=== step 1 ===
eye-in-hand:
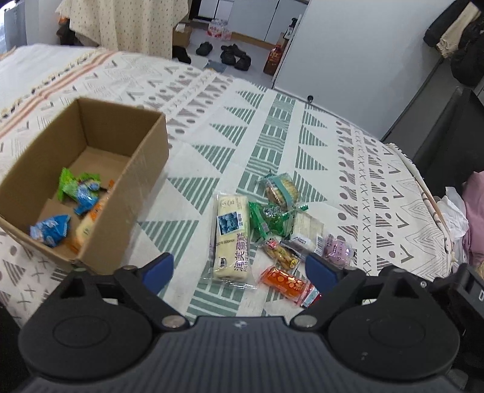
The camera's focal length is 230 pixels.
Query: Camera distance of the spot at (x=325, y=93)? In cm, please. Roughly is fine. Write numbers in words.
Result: one hundred thirty-seven centimetres
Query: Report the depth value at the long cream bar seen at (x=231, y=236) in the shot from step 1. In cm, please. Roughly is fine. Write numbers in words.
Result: twenty-six centimetres
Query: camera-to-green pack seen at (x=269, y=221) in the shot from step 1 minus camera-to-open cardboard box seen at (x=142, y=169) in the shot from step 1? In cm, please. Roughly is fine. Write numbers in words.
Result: seven centimetres
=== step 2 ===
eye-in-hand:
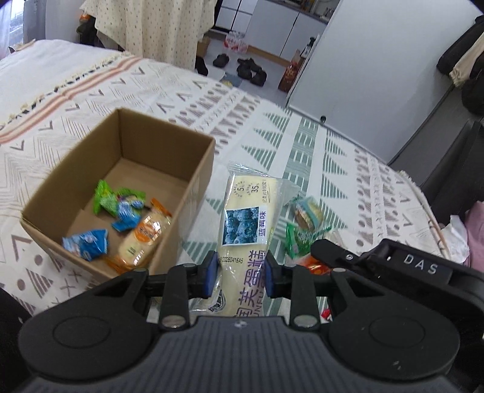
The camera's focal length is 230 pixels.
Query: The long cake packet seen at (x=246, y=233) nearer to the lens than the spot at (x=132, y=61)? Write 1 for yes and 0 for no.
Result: 1
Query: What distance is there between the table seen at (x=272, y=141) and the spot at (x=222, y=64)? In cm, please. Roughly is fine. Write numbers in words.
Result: one hundred sixty-seven centimetres
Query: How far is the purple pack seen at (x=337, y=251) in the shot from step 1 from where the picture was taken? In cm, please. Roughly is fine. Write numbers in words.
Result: thirty centimetres
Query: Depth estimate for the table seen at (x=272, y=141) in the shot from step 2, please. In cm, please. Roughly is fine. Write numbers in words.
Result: forty-nine centimetres
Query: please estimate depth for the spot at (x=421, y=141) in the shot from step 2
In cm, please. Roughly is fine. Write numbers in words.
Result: one hundred fifteen centimetres
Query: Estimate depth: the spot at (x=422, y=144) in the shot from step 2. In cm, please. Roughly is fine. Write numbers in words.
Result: one hundred twelve centimetres
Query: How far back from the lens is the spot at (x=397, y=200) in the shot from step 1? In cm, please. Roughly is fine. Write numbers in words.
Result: forty-three centimetres
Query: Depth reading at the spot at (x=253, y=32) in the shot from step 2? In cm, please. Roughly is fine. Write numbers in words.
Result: two hundred nine centimetres
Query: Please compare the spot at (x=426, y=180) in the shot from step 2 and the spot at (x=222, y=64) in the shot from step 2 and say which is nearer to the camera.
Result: the spot at (x=426, y=180) in the shot from step 2
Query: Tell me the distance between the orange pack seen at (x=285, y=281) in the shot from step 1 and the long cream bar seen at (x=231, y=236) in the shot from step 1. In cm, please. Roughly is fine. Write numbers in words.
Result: eight centimetres
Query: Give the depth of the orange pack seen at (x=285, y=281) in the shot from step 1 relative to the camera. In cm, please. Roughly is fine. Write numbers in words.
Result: twenty-five centimetres
